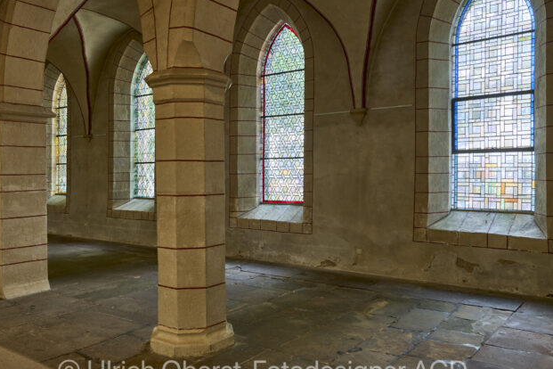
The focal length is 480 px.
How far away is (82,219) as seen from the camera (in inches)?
363

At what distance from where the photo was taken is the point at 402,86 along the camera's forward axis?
18.7 ft

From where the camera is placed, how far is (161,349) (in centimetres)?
328

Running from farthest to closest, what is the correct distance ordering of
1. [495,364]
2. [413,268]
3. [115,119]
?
[115,119] > [413,268] > [495,364]

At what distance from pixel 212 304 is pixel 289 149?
3.90m

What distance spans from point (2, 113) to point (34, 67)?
580 mm

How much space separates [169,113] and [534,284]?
399 centimetres

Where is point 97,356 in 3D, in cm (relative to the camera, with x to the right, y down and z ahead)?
(-119, 115, 323)

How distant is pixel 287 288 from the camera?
5188 mm

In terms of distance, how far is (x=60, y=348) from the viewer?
11.1 ft

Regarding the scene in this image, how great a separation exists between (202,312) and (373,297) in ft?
7.06

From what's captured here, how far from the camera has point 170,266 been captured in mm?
3295

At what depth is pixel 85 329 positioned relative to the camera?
12.5ft

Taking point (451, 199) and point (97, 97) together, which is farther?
point (97, 97)

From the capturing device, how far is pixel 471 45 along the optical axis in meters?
5.58

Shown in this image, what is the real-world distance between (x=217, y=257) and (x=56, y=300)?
219 centimetres

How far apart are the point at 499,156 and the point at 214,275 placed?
3.68 meters

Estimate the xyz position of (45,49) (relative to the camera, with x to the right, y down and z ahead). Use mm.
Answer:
(-2439, -1425, 4967)

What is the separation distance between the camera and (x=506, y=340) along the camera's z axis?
3652 millimetres

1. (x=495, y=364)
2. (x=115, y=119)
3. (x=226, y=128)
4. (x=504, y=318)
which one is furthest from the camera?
(x=115, y=119)

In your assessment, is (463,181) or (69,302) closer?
(69,302)

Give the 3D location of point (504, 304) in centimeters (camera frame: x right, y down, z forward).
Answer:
(214, 112, 463)

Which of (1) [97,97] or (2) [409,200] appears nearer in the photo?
(2) [409,200]
